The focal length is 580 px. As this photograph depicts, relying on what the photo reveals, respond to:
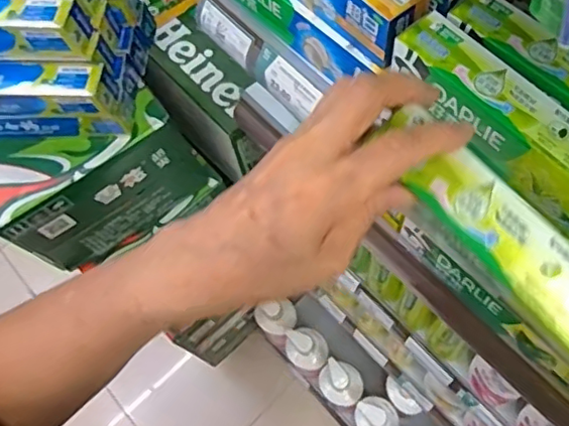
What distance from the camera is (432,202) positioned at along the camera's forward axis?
0.871ft

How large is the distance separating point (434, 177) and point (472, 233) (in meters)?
0.031

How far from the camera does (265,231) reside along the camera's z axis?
253 millimetres

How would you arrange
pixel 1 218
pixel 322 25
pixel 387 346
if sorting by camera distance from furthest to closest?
pixel 387 346 → pixel 1 218 → pixel 322 25

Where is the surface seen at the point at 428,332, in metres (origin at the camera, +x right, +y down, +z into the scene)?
(0.185, 0.152, 0.734)

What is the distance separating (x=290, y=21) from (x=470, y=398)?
52.9cm

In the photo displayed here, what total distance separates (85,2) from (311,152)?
416mm

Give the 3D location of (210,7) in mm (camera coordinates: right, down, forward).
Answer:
(-59, -169, 475)

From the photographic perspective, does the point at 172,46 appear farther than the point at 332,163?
Yes

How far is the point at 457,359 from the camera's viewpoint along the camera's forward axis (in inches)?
28.16

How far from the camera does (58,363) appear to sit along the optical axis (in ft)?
1.099

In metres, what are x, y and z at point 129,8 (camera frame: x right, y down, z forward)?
(-0.160, -0.217, 0.625)

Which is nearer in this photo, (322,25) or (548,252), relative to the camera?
(548,252)

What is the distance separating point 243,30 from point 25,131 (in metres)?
0.301

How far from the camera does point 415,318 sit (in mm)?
729

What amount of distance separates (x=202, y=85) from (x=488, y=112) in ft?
1.683

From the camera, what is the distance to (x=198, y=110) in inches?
30.56

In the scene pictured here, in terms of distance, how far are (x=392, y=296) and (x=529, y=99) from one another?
476 mm

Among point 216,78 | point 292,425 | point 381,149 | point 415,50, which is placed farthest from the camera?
point 292,425

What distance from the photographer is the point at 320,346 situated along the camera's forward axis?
1.192m

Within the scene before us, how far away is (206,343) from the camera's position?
4.096ft

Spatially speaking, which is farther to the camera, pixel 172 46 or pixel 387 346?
pixel 387 346

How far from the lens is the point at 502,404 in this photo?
67.9cm
